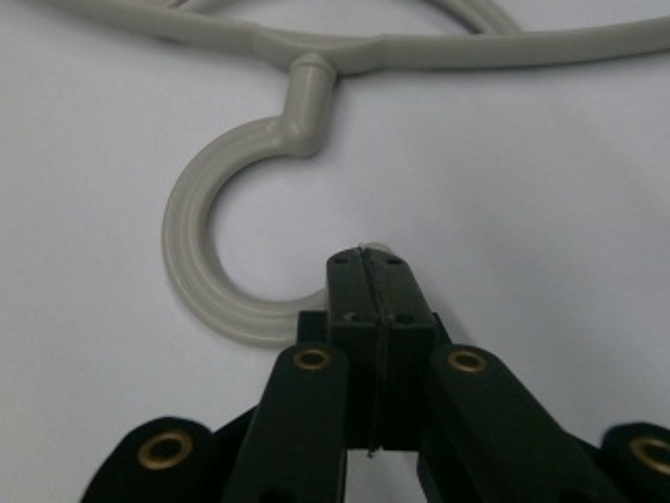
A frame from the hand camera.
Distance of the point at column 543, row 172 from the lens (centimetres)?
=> 13.3 cm from the camera.
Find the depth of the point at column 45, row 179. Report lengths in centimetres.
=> I'd say 13.8 cm.
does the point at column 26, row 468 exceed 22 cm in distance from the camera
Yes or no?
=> No
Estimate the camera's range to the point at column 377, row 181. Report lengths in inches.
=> Close to 5.3 in.
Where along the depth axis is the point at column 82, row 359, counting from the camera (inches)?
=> 4.6 in from the camera.
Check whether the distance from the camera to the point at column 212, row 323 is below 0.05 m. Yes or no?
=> No
